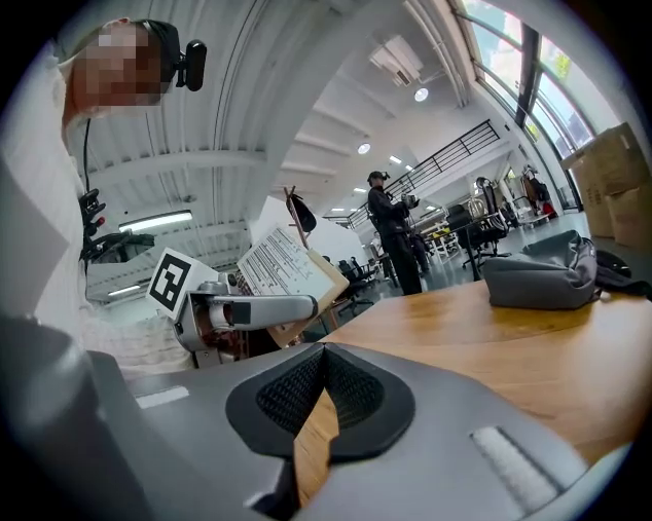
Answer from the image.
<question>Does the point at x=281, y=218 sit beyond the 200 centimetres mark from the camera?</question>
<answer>Yep</answer>
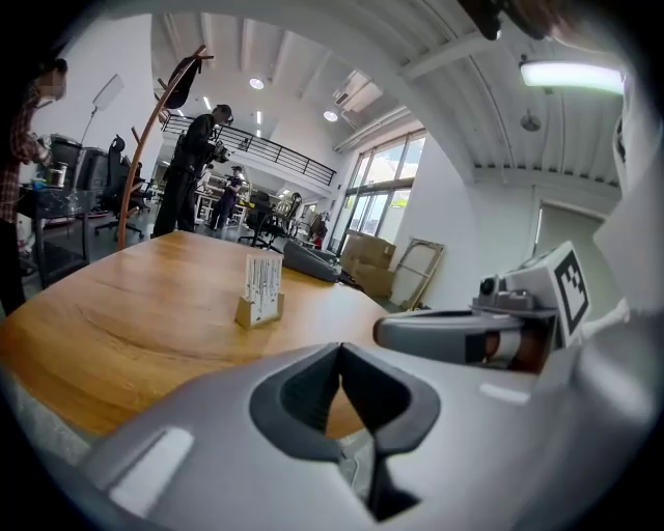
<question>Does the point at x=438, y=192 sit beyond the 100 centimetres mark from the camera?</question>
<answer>Yep</answer>
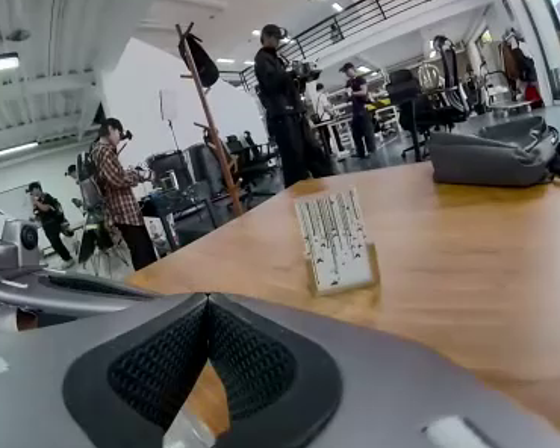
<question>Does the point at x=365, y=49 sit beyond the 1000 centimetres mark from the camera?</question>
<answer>Nope</answer>
